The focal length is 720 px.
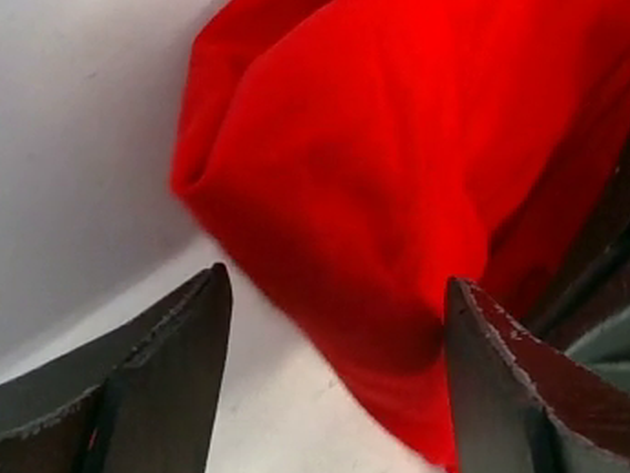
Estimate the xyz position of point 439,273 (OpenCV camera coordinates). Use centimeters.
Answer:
(2.8, 0.8, 16.1)

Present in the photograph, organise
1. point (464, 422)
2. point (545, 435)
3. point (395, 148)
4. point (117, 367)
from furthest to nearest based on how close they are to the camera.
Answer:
point (395, 148) → point (464, 422) → point (117, 367) → point (545, 435)

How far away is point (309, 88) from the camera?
0.437 feet

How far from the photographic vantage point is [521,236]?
0.230 meters

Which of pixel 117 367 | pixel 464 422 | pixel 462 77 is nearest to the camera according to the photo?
pixel 117 367

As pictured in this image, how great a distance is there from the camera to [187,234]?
0.541ft

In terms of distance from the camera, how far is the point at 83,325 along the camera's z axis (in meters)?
0.156

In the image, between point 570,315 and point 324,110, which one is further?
point 570,315

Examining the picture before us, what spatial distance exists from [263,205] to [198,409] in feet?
0.125

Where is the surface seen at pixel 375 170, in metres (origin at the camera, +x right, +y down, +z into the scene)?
(0.012, -0.013, 0.142)

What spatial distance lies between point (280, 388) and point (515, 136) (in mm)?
100

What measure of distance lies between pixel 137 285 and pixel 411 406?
0.225 ft

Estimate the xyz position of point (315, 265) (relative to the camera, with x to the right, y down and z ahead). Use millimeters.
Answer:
(0, 6, 144)

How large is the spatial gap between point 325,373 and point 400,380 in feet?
0.176

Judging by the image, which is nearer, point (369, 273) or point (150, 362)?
point (150, 362)

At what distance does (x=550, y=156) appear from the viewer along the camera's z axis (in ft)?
0.727

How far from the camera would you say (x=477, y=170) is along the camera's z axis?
20.6cm

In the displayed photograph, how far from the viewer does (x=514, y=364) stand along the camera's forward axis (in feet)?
0.312

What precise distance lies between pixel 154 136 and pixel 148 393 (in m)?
0.069

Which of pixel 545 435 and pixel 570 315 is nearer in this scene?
pixel 545 435

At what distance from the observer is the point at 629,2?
8.45 inches

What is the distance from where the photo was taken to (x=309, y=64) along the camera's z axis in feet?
0.437

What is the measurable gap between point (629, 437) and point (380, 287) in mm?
83
